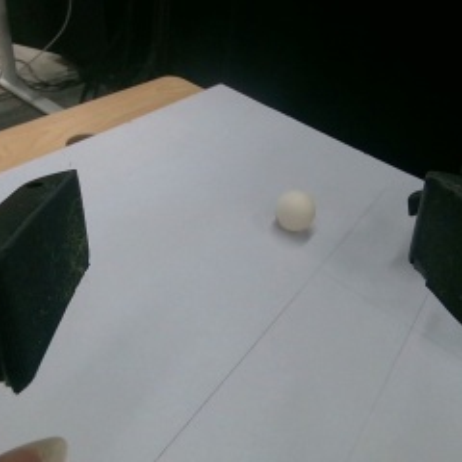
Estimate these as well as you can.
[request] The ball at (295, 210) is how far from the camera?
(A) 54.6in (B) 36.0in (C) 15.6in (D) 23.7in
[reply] C
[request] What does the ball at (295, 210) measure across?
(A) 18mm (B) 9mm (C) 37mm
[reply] C
